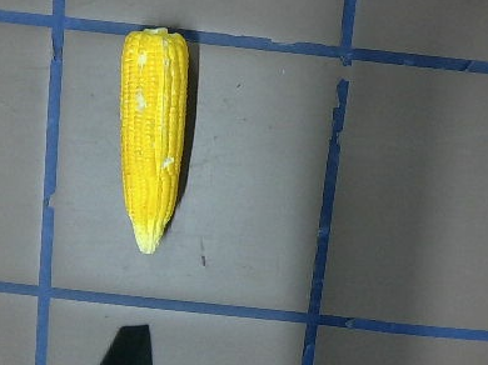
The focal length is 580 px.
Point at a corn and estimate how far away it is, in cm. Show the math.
Location: (154, 66)
Endpoints: (144, 251), (156, 29)
Size in the image = √((156 − 144)² + (251 − 29)²) = 222 px
True size ≈ 18.6 cm
Distance = focal length × true size ÷ size in the image = 580 × 18.6 ÷ 222 = 48.6 cm
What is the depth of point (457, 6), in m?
0.47
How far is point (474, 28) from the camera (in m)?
0.48
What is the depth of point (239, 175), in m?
0.50
